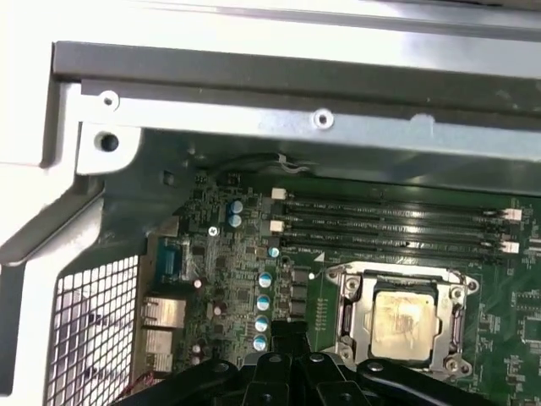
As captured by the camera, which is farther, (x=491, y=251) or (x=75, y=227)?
(x=491, y=251)

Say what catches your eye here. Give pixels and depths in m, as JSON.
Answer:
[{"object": "cpu cover", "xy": [347, 305], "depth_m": 0.220}]

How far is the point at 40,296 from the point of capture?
94mm

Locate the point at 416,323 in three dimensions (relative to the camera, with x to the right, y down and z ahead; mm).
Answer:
(96, 75, 215)

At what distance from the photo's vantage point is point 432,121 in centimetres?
7.6

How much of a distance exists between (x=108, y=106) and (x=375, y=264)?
0.191 m

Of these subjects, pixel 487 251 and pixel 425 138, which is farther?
pixel 487 251

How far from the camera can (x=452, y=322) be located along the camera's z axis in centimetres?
21.7

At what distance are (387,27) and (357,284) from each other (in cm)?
19.2

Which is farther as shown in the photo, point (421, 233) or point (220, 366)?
point (421, 233)

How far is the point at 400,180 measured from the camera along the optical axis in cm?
21.2

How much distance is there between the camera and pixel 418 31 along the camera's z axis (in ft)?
0.823

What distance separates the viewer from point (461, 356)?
22.3cm

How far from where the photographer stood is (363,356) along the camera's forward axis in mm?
217

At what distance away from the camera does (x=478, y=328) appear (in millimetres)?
223

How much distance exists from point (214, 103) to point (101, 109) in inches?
1.06

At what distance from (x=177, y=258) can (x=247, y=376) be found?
127 mm

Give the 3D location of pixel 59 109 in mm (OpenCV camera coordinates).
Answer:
(-50, -23, 79)
